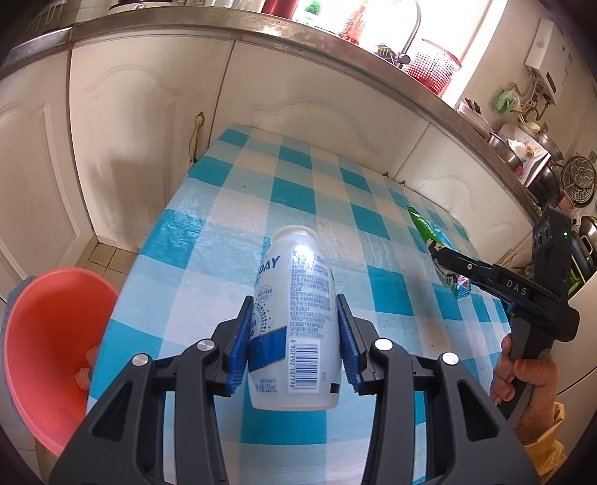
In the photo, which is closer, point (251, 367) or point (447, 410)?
point (447, 410)

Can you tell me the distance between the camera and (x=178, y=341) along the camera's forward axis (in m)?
0.121

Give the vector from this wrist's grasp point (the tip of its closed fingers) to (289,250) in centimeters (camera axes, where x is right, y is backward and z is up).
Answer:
(-0.3, 2.2, 3.2)

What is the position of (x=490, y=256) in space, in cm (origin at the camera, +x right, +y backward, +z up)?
(81.8, -69.9, -5.3)

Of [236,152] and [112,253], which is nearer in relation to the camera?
[236,152]

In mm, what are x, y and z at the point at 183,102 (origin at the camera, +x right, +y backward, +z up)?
(-208, -330, 265)

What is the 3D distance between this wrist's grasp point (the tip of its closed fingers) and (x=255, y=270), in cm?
6.1

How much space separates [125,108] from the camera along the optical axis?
1.020ft

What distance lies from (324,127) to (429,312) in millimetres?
356

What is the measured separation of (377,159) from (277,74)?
263 mm

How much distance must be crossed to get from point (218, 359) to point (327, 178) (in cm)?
31.2

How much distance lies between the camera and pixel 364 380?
0.062 m

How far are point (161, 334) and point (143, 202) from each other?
521 millimetres

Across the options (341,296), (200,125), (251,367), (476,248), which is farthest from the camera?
(476,248)

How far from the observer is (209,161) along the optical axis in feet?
0.855

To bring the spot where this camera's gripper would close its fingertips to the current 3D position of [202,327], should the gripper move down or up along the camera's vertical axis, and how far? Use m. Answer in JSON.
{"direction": "down", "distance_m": 0.020}

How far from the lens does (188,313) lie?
136 millimetres

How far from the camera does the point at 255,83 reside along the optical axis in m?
0.321

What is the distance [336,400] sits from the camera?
7.8cm

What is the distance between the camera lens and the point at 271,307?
9.2cm

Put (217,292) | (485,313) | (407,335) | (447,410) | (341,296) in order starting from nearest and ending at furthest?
(447,410) < (341,296) < (217,292) < (407,335) < (485,313)

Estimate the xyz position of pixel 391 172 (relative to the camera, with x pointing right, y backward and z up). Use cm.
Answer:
(21.3, -45.8, 15.9)

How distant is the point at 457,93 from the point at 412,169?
2.516ft

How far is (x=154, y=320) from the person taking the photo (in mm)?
122

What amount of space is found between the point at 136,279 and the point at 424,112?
0.507 m

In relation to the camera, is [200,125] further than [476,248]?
No

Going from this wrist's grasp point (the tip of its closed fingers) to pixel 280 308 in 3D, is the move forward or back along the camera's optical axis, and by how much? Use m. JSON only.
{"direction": "back", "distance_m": 0.040}
